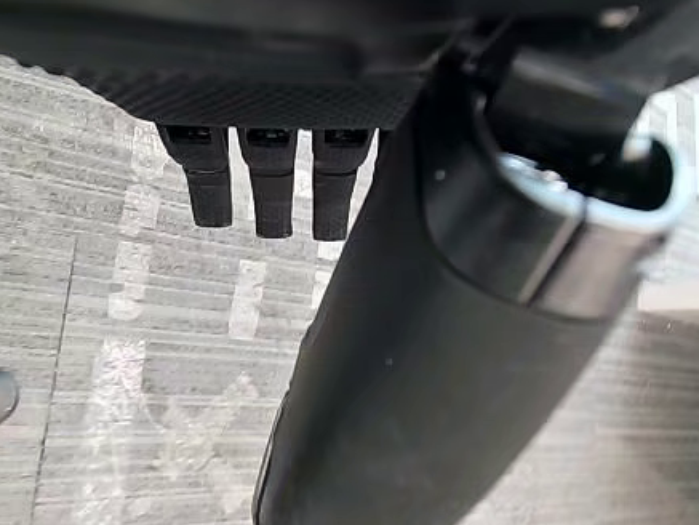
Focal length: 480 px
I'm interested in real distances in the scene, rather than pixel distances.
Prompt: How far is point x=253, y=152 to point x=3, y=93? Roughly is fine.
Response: about 55 centimeters

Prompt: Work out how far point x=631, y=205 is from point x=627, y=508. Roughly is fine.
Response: about 121 centimeters

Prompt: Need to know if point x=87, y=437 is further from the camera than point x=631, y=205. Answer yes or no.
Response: yes

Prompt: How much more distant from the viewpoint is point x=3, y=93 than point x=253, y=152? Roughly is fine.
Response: about 39 centimeters

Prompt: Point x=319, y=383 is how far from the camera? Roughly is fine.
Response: about 7 centimeters

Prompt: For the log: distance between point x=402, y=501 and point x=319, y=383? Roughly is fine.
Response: about 2 centimeters

